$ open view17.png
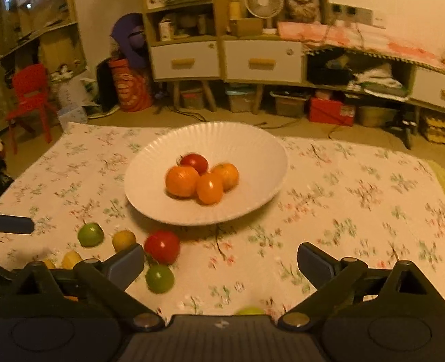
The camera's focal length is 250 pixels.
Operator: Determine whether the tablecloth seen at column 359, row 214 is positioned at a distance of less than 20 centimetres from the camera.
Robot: No
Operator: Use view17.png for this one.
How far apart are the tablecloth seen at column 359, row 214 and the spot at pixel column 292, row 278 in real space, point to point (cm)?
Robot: approx 12 centimetres
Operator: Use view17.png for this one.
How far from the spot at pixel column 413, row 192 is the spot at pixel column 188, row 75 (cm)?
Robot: It's about 117 centimetres.
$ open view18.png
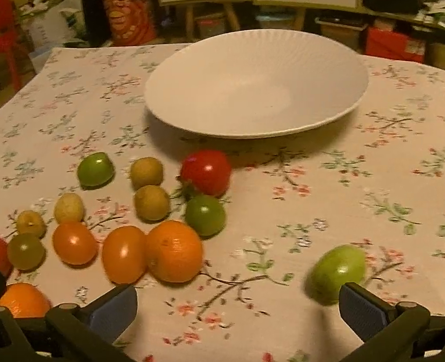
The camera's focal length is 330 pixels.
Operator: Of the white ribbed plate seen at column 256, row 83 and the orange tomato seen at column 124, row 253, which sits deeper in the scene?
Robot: I think the white ribbed plate.
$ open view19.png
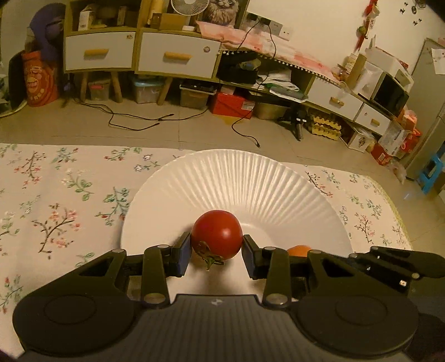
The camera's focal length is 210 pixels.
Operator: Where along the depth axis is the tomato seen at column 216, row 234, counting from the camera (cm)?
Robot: Depth: 14 centimetres.
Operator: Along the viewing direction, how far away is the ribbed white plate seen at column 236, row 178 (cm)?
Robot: It's about 22 centimetres away.
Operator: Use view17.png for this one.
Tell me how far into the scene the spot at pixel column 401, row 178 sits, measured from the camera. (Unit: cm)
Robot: Depth: 32 centimetres.
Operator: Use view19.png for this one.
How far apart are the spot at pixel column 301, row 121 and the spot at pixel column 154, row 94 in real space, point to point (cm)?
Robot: That's roughly 84 centimetres.
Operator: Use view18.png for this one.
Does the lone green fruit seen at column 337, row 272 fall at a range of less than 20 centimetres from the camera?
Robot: Yes
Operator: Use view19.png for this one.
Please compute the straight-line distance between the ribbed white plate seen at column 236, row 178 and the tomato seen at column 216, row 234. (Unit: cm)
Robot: Looks like 10 centimetres.
